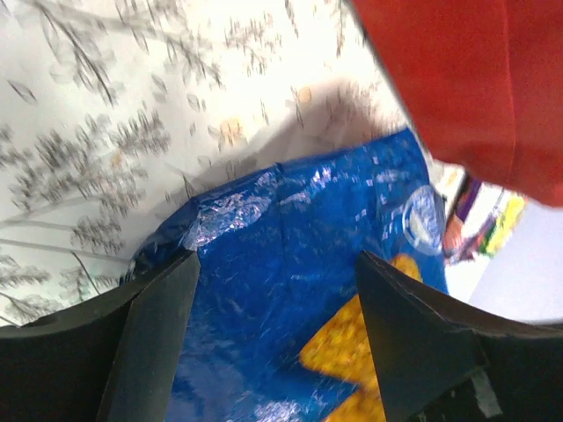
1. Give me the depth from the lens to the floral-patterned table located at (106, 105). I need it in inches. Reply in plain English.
From the viewpoint of this photo, the floral-patterned table located at (106, 105) is 4.1in away.
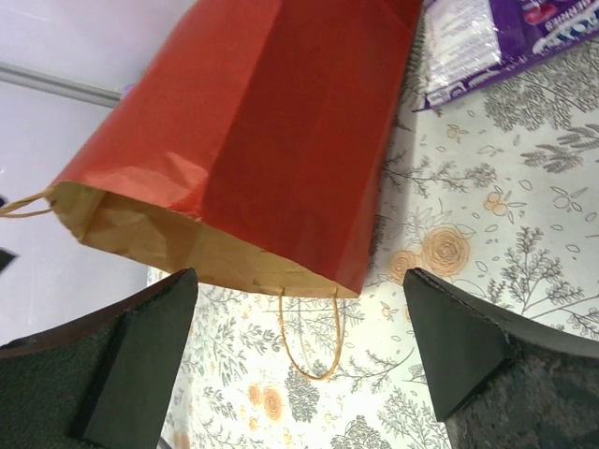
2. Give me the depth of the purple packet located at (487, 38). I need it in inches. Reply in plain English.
From the viewpoint of this photo, the purple packet located at (487, 38) is 9.5in away.
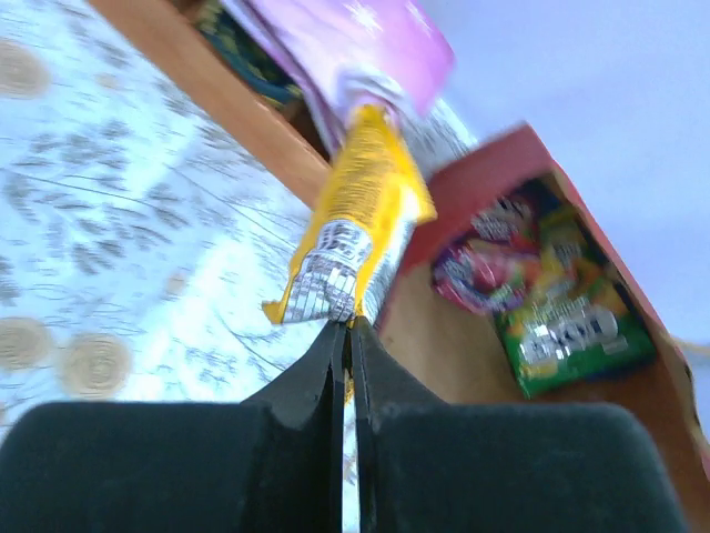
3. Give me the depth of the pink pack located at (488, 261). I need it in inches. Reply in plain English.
From the viewpoint of this photo, the pink pack located at (488, 261) is 17.9in away.
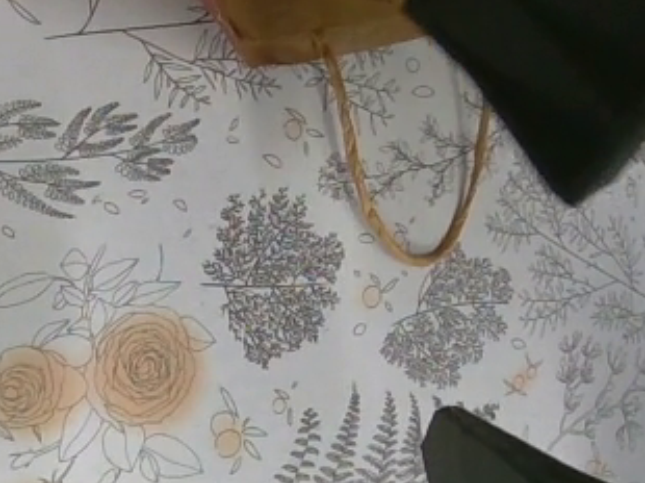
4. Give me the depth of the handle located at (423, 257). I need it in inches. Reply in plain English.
From the viewpoint of this photo, the handle located at (423, 257) is 13.2in away.
